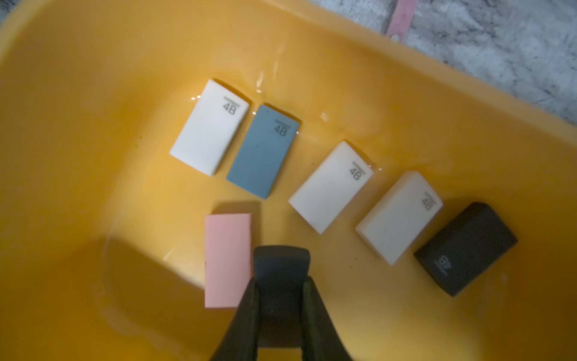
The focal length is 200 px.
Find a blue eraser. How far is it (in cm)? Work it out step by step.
Pixel: (267, 142)
Edge pixels: (242, 142), (283, 161)
Apparent size = sqrt((283 - 242)^2 + (161 - 142)^2) = 45 px
Real size: about 2.4 cm
Depth = focal length * real size / apparent size = 200 * 2.4 / 45 = 10.7 cm
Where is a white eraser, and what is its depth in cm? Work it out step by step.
Pixel: (199, 148)
Edge pixels: (190, 166), (230, 91)
Apparent size = sqrt((230 - 190)^2 + (166 - 91)^2) = 85 px
Real size: about 4.3 cm
Depth = focal length * real size / apparent size = 200 * 4.3 / 85 = 10.1 cm
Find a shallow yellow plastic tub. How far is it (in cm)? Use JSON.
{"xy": [107, 66], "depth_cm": 8.4}
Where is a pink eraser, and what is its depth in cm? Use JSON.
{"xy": [227, 228], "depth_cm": 10.8}
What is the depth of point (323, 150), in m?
0.121
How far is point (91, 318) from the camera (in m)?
0.104
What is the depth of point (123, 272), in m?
0.115
